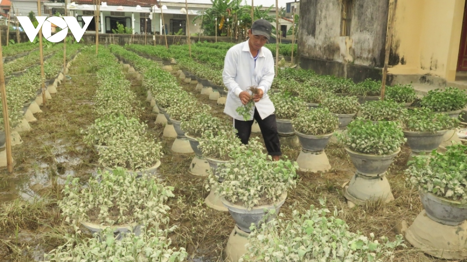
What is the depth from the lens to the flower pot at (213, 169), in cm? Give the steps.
Opposite edges: (219, 159), (219, 181)
Real span across the view ≈ 24.6 cm
Apparent span = 181 − 159 = 22 px
Focal length ≈ 380 px
Distance from the camera = focal length × real span / apparent span = 380 × 24.6 / 22 = 424.9 cm
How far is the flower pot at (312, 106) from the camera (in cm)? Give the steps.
Opposite edges: (306, 105), (319, 105)
Real span across the view ≈ 24.4 cm
Apparent span = 319 − 306 = 13 px
Distance from the camera = focal length × real span / apparent span = 380 × 24.4 / 13 = 713.2 cm
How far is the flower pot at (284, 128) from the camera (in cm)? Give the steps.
Opposite edges: (277, 130), (294, 130)
Real span across the view ≈ 28.1 cm
Apparent span = 294 − 277 = 17 px
Distance from the camera = focal length × real span / apparent span = 380 × 28.1 / 17 = 628.1 cm
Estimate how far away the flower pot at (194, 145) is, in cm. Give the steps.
Opposite edges: (186, 133), (199, 157)
Real span across the view ≈ 36.7 cm
Apparent span = √((199 − 186)² + (157 − 133)²) = 27 px
Distance from the camera = focal length × real span / apparent span = 380 × 36.7 / 27 = 516.5 cm
